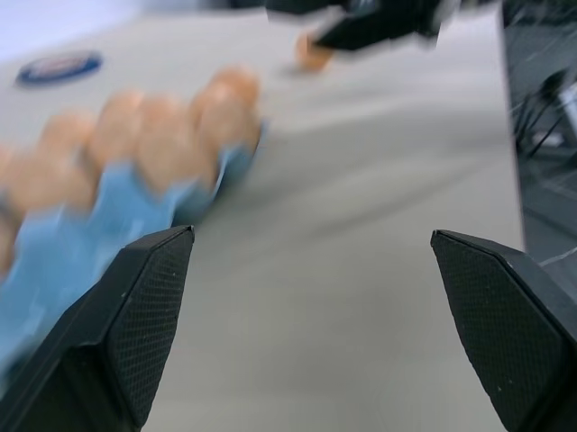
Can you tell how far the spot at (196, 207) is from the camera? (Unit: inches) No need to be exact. 8
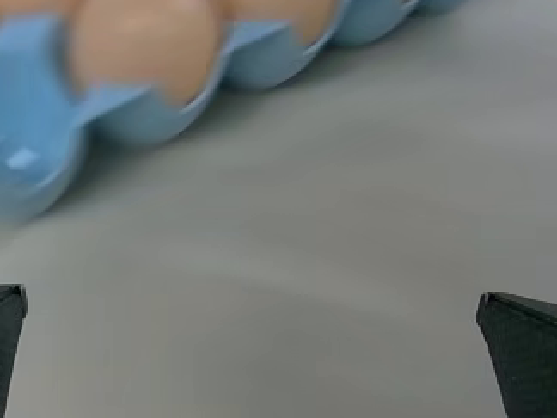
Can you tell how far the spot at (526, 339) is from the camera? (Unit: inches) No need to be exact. 4
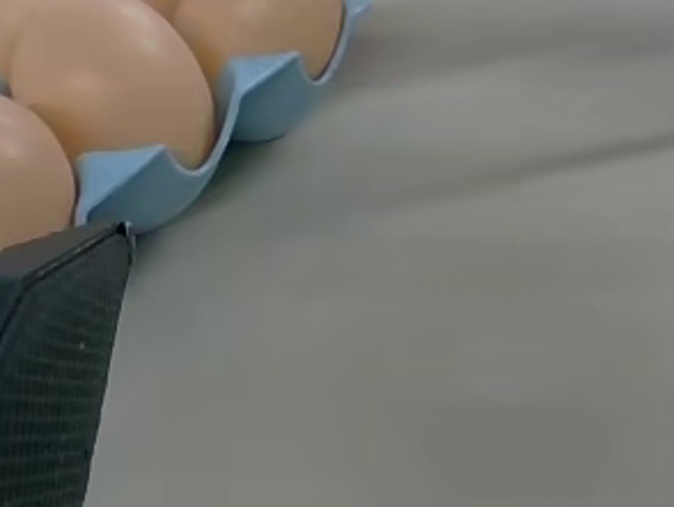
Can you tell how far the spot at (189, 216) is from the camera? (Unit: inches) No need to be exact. 9
